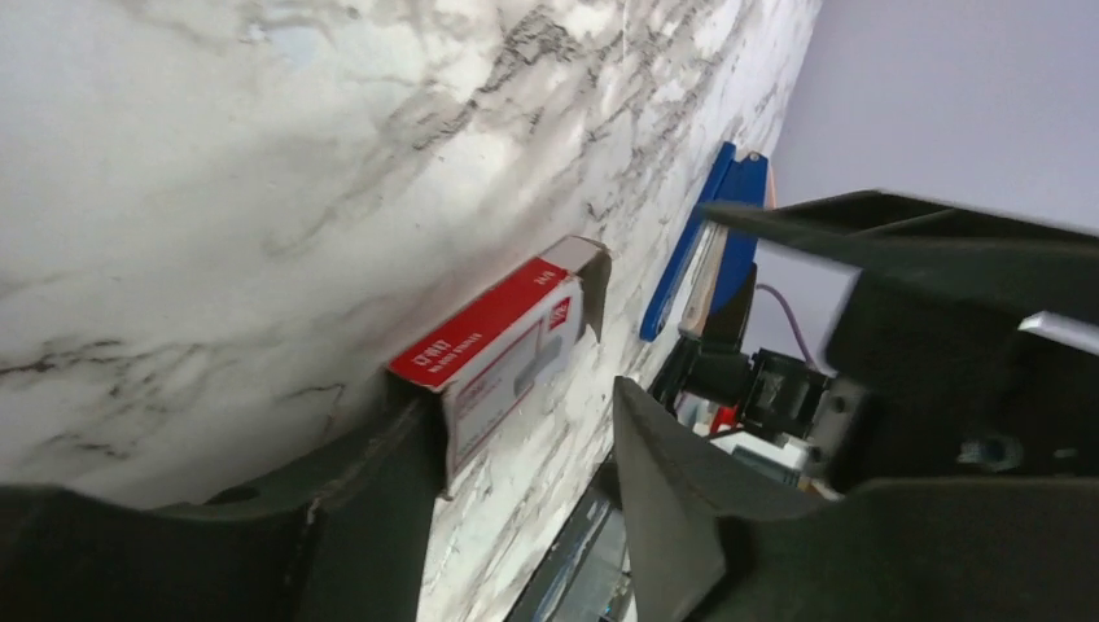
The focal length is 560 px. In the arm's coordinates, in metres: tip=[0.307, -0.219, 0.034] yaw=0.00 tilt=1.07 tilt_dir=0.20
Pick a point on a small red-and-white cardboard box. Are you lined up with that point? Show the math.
Small red-and-white cardboard box: pixel (494, 353)
Spot straight below the gripper: (505, 379)
Error right in the image: about -0.003 m
Error up in the image: about 0.012 m
Image right, in the arm's axes = (cos(yaw), sin(yaw)) = (cos(0.00), sin(0.00)) = (1.000, 0.000)
Image up, in the arm's axes = (-sin(yaw), cos(yaw)) = (0.000, 1.000)
Move = error right * image right + error up * image up = -0.003 * (1.000, 0.000) + 0.012 * (0.000, 1.000) = (-0.003, 0.012) m
Target = tip + move = (0.307, -0.219) + (-0.003, 0.012) = (0.304, -0.207) m
Distance to move = sqrt((-0.003)^2 + 0.012^2) = 0.012 m
Lined up (within 0.02 m)? 0.012 < 0.02, so yes
